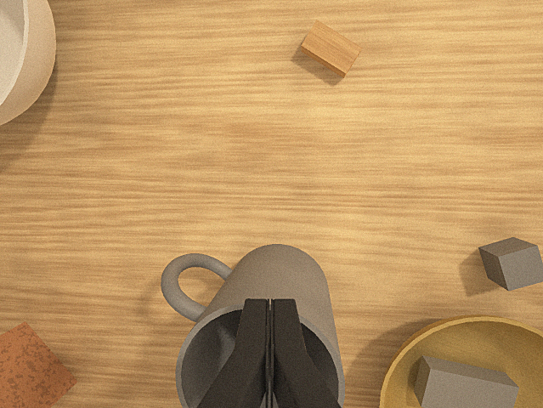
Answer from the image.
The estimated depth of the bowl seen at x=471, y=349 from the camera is 25.4 centimetres.
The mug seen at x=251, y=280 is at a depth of 18.2 centimetres.
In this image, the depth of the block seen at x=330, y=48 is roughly 23.0 centimetres.
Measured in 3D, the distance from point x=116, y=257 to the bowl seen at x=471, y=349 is 30.5 centimetres.
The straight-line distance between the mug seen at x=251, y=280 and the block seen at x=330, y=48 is 17.2 centimetres.
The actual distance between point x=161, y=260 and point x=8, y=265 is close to 14.8 centimetres.
